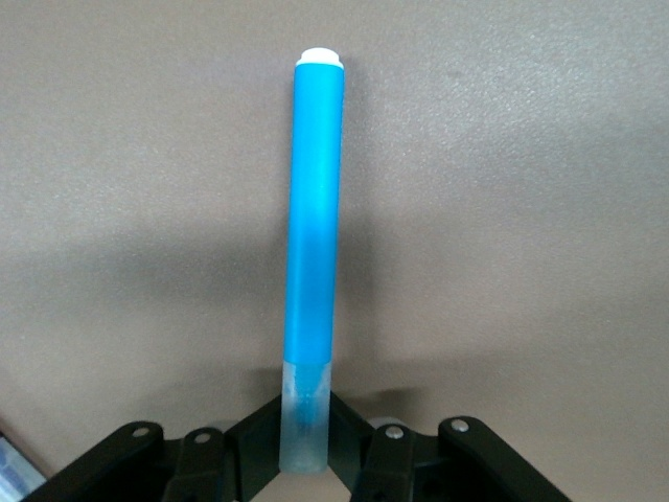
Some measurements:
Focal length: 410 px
[INFO] the spot at pixel x=164, y=66 camera distance: 140 mm.
[INFO] range to the blue marker @ x=316, y=209: 117 mm.
[INFO] distance from camera to the spot at pixel x=446, y=384: 152 mm.
[INFO] the spot at pixel x=625, y=484 camera distance: 153 mm.
[INFO] the spot at pixel x=523, y=310 observed depth: 144 mm.
[INFO] more distant: the spot at pixel x=74, y=389 or the spot at pixel x=555, y=28: The spot at pixel x=74, y=389.
